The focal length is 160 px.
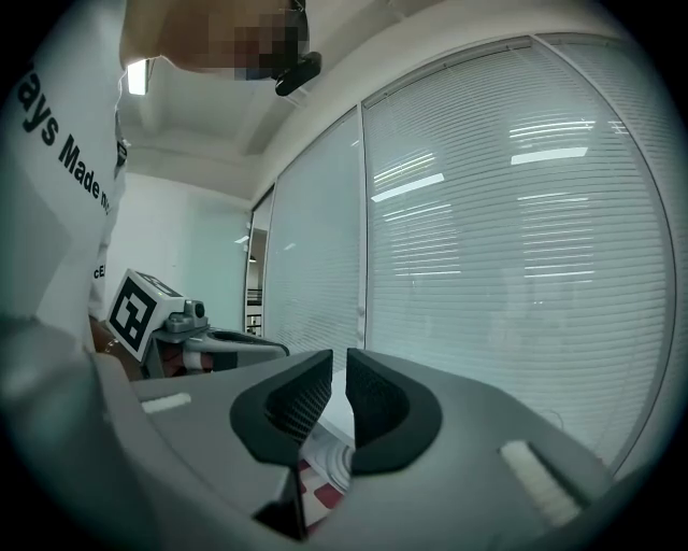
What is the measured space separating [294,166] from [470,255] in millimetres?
1711

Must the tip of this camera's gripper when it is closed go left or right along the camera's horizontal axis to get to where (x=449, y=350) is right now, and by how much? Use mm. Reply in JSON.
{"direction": "right", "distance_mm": 359}

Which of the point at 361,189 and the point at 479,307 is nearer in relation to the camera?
the point at 479,307

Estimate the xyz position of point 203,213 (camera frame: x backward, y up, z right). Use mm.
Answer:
(-1953, 899, -2162)

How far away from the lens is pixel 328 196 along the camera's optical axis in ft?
3.271

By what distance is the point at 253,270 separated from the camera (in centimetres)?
251.1

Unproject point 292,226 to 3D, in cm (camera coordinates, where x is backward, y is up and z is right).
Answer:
(-129.4, 38.1, -43.1)

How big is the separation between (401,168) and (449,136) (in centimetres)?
25.8

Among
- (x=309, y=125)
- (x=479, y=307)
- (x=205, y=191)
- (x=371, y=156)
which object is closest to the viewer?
(x=479, y=307)

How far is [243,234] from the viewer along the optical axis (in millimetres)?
2411

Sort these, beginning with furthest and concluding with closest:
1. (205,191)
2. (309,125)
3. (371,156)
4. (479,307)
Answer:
(205,191) → (309,125) → (371,156) → (479,307)

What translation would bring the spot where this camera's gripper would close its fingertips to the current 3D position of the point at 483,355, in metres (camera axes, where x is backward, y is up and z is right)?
(-0.273, -0.205, 0.436)

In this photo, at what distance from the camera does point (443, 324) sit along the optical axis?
488 millimetres

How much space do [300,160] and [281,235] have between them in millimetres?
755

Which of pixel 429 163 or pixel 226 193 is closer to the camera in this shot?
pixel 429 163

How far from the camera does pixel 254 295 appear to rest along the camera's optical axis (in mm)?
2539

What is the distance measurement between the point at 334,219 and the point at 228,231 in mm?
2251

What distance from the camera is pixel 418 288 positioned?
568mm

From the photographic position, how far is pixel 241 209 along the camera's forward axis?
2367mm

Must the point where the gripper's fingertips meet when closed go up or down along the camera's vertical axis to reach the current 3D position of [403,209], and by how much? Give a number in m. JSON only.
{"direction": "up", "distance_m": 0.318}

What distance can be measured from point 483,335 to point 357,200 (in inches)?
31.54

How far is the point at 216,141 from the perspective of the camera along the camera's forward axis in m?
1.990

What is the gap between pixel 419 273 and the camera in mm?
572

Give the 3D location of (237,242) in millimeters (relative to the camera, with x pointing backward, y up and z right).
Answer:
(-2340, 480, -1746)

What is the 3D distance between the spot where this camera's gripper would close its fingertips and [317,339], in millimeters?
916

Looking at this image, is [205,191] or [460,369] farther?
[205,191]

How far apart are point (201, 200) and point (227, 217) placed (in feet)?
1.650
